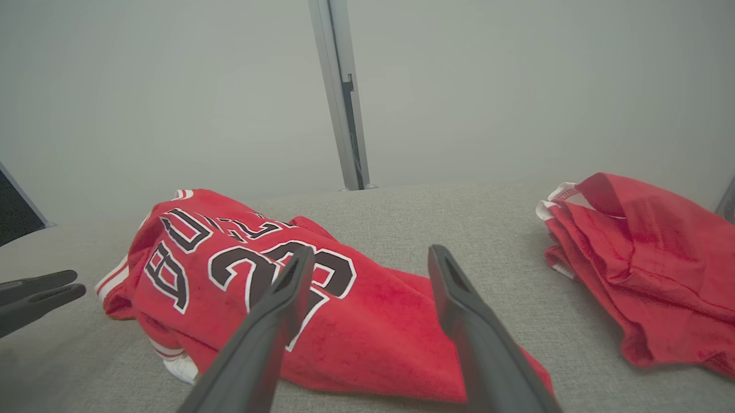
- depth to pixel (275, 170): 74 centimeters.
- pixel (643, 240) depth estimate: 20 centimeters.
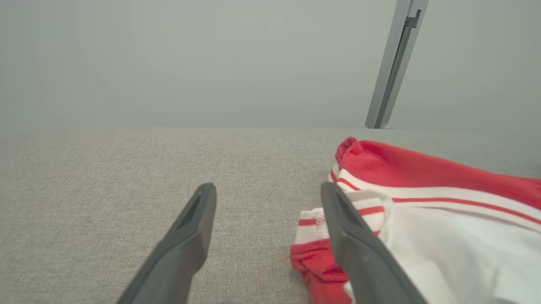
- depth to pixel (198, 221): 8 centimeters.
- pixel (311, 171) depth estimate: 26 centimeters.
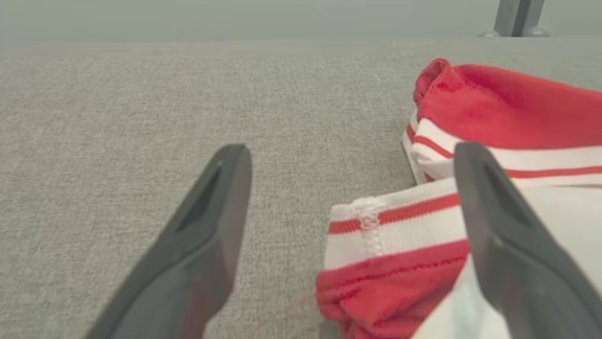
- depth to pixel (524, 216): 8 centimeters.
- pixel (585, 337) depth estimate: 6 centimeters.
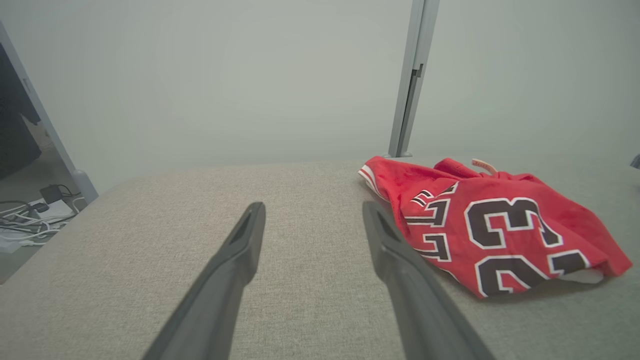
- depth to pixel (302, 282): 24 centimeters.
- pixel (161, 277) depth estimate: 24 centimeters.
